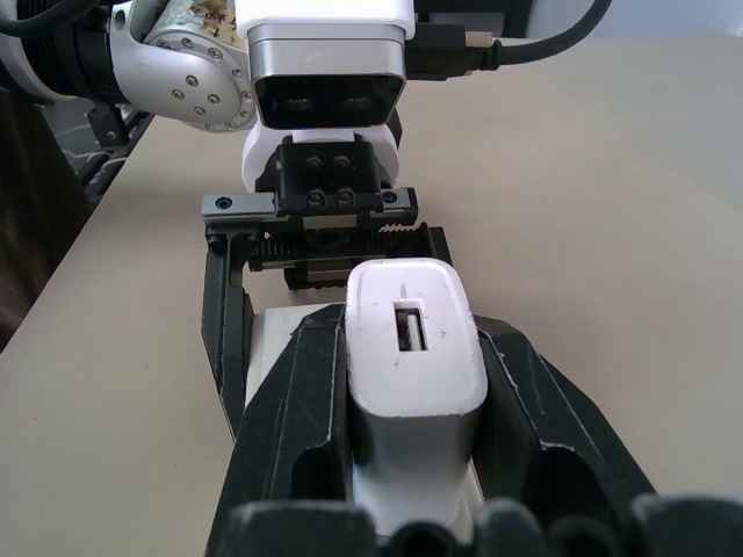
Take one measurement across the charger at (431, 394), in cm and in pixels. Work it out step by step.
Physical size: about 2.0 cm
Endpoints: (353, 399), (485, 391)
Size in the image = sqrt((485 - 353)^2 + (399 - 391)^2) = 132 px
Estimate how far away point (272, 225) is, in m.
0.17
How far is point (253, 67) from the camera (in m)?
0.11
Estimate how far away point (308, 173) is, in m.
0.16
